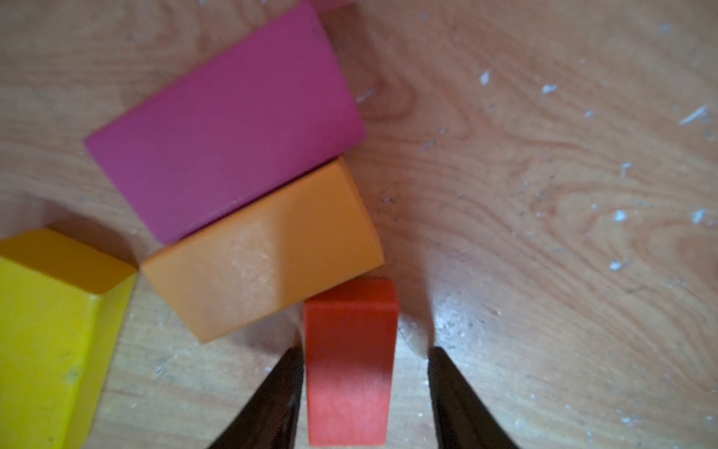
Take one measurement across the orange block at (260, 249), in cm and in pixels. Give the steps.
Actual size ≈ 2.8 cm
Opposite edges: (240, 210), (289, 305)
Apparent size = √((289 - 240)² + (305 - 210)²) = 107 px
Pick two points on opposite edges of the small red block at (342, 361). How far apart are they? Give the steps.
Actual size ≈ 2.8 cm
Opposite edges: (305, 362), (394, 361)
Apparent size = √((394 - 305)² + (362 - 361)²) = 89 px
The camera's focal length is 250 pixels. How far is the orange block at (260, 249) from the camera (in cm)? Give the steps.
Distance from the camera = focal length · actual size / apparent size = 250 · 2.8 / 107 = 6.5 cm
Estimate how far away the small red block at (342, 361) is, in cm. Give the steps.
Distance from the camera = focal length · actual size / apparent size = 250 · 2.8 / 89 = 7.9 cm
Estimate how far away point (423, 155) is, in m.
0.07
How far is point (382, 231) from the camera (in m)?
0.08
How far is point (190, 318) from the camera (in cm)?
7.2
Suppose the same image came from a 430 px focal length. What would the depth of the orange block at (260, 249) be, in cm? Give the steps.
Distance from the camera = focal length · actual size / apparent size = 430 · 2.8 / 107 = 11.3 cm
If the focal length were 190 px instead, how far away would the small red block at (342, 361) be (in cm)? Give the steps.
Distance from the camera = focal length · actual size / apparent size = 190 · 2.8 / 89 = 6.0 cm
